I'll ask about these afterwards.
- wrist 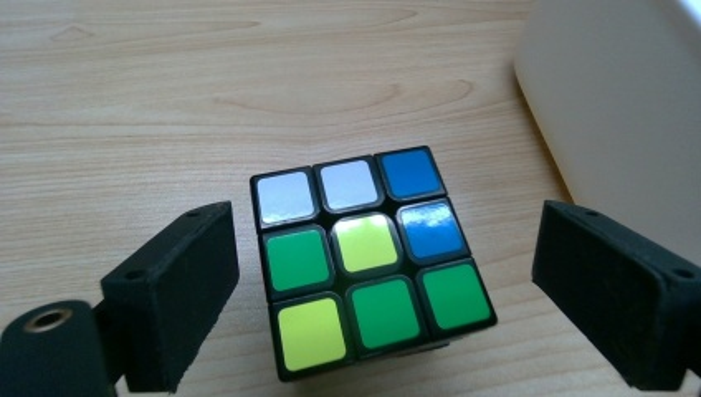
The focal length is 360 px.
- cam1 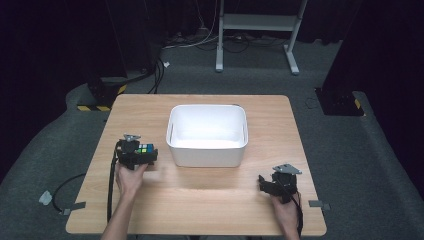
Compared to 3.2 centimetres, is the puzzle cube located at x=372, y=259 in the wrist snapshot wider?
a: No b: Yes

b

